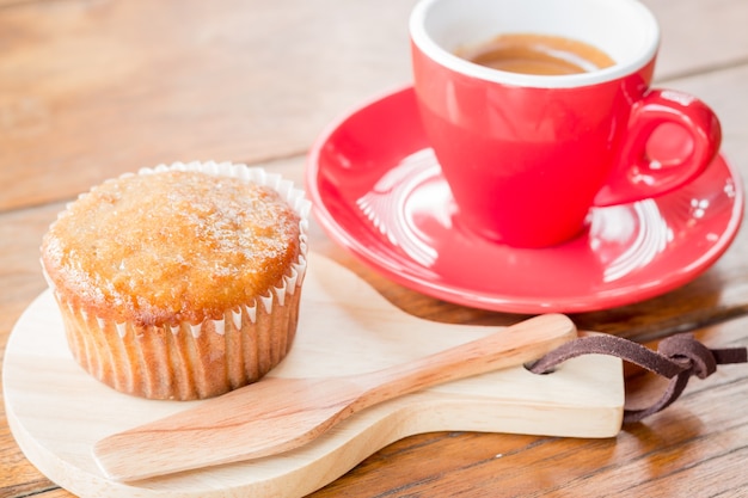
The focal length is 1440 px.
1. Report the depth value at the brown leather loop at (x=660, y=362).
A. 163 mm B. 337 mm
B.
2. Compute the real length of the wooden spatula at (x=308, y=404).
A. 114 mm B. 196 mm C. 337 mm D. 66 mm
A.
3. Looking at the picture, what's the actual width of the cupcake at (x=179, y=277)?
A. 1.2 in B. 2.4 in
B.
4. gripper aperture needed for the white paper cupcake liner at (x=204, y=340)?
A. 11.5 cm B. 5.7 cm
B.
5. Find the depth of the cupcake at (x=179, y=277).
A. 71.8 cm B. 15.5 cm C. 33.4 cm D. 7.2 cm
C.
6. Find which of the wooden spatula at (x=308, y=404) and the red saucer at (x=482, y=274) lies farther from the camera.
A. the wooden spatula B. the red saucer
B.
